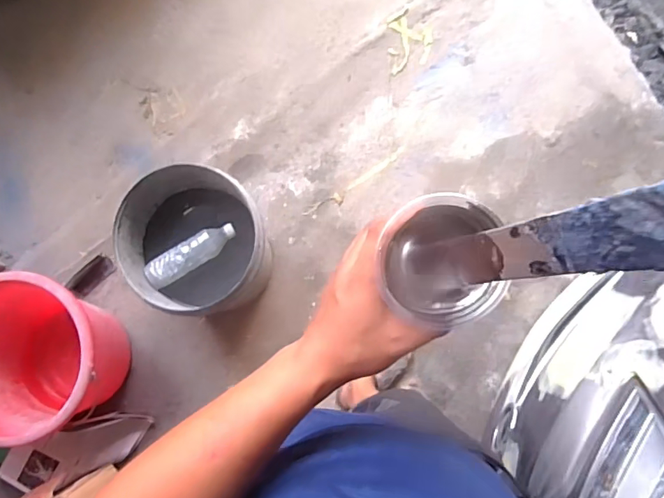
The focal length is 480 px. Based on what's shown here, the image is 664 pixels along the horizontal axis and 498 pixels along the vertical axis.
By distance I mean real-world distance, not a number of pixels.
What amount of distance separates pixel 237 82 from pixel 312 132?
10.18 inches

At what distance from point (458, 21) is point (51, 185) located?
1.27 metres

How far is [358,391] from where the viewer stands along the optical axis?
3.916 ft

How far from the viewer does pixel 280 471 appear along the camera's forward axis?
1.211ft

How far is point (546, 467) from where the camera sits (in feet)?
2.47

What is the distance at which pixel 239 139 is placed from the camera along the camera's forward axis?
54.40 inches

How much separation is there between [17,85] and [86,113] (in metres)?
0.22

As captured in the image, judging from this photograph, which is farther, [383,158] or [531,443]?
[383,158]

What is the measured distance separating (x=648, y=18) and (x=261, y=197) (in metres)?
1.30

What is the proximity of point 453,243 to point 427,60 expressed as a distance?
1.23 metres

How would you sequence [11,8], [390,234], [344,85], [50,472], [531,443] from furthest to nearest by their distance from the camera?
[11,8]
[344,85]
[50,472]
[531,443]
[390,234]

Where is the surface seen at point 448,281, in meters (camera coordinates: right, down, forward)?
(0.079, 0.024, 0.346)

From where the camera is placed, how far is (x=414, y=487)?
0.31 metres

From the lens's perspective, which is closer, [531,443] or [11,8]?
[531,443]

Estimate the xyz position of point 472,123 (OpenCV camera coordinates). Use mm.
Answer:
(370, -332, 1410)

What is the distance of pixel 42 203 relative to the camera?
1412 millimetres

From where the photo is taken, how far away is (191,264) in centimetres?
108.1

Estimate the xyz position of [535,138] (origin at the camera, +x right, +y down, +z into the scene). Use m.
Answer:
(0.537, -0.289, 1.414)

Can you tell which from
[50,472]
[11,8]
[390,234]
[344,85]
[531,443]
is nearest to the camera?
[390,234]

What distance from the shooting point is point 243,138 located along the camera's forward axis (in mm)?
1383

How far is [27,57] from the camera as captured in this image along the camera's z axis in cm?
153.0

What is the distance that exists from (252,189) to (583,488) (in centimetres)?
102.5

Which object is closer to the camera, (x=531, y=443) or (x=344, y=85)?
(x=531, y=443)
